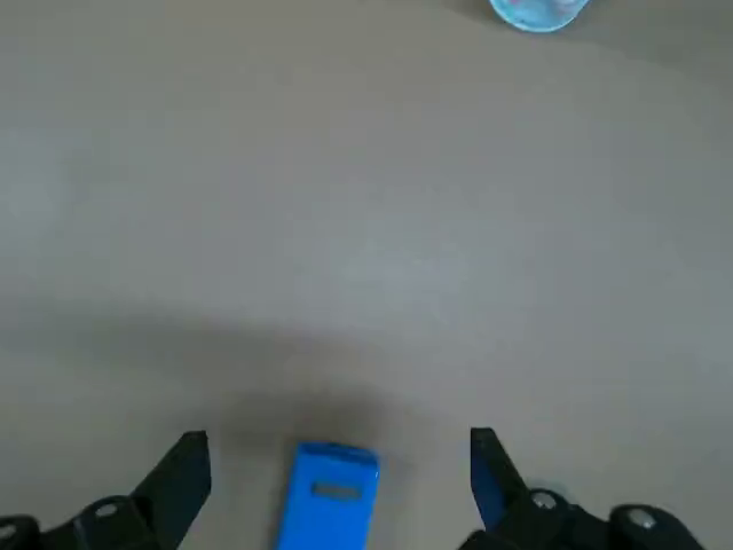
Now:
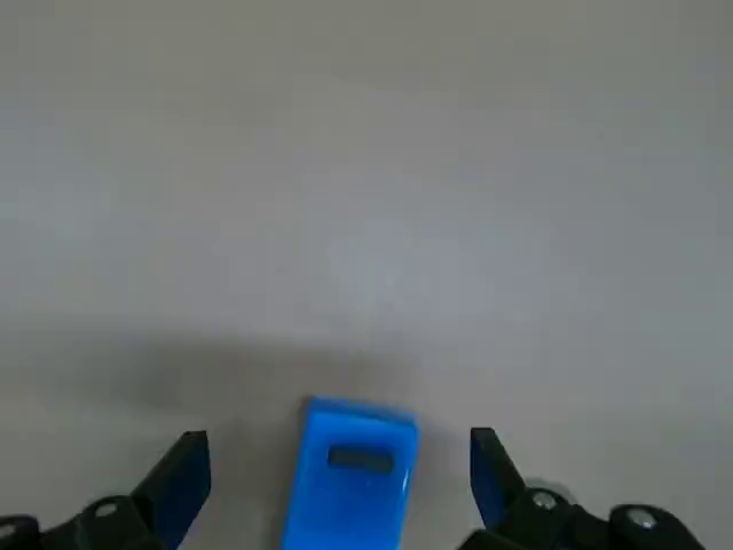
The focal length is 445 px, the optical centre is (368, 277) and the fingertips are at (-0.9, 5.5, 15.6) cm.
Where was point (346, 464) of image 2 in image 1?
[325, 494]
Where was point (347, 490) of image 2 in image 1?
[325, 513]
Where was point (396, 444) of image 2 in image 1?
[363, 479]
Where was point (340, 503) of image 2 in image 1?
[320, 523]
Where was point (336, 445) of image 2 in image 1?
[317, 480]
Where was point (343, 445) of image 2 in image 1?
[322, 480]
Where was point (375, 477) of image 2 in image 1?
[346, 503]
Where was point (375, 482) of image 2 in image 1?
[346, 508]
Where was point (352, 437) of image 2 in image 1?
[329, 474]
